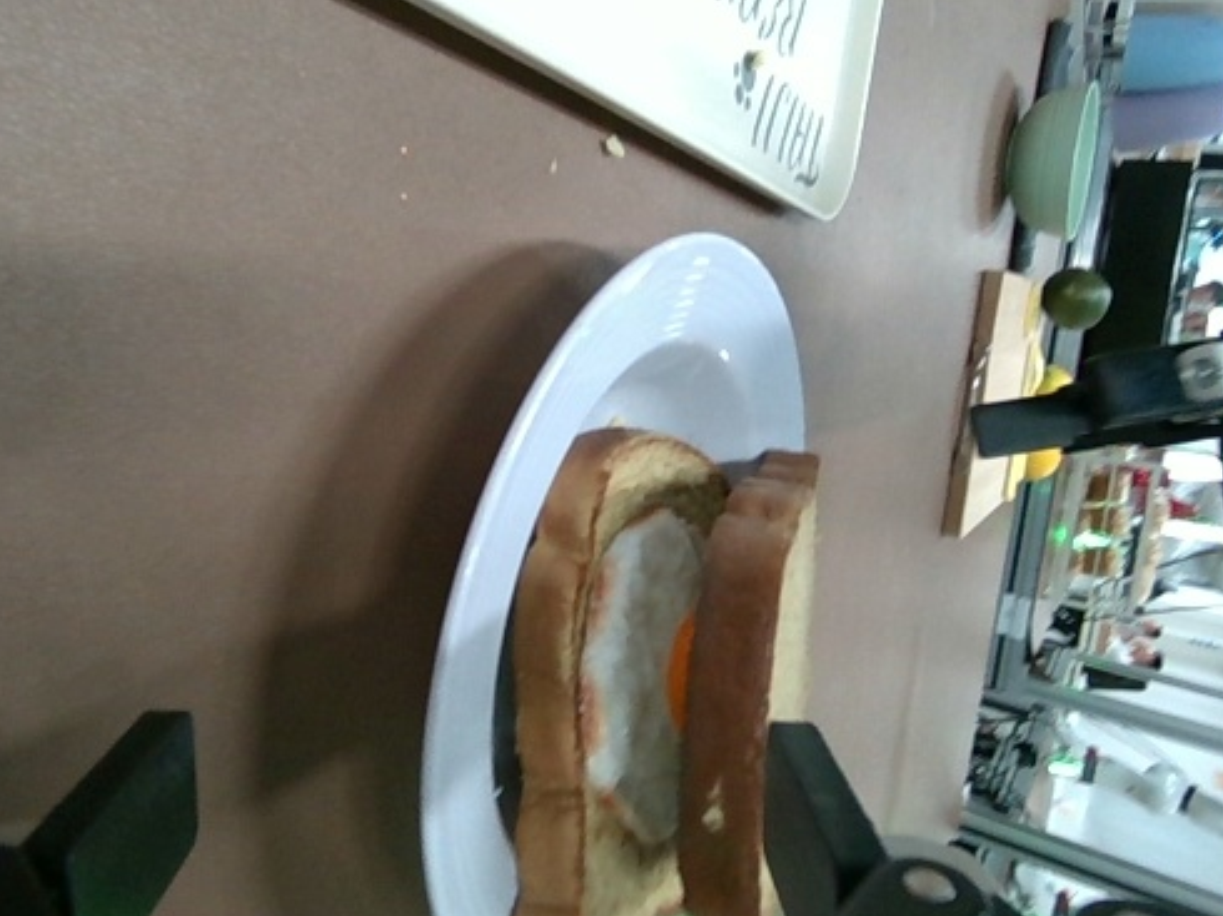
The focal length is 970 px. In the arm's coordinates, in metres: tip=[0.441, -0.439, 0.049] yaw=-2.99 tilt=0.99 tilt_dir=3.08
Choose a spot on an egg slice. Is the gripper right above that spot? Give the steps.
Egg slice: pixel (630, 727)
Going straight down, the gripper lands at: (256, 678)
Error right in the picture ≈ 0.083 m
Error up in the picture ≈ -0.044 m
Picture right, in the arm's axes = (cos(yaw), sin(yaw)) = (cos(-2.99), sin(-2.99)) = (-0.989, -0.151)
Picture up, in the arm's axes = (-sin(yaw), cos(yaw)) = (0.151, -0.989)
Move = error right · picture right + error up · picture up = 0.083 · (-0.989, -0.151) + (-0.044) · (0.151, -0.989) = (-0.089, 0.031) m
Goal = tip + move = (0.441, -0.439) + (-0.089, 0.031) = (0.352, -0.408) m
Length of the move = √((-0.089)² + 0.031²) = 0.094 m
Lined up (within 0.02 m)? 0.094 ≥ 0.02, so no
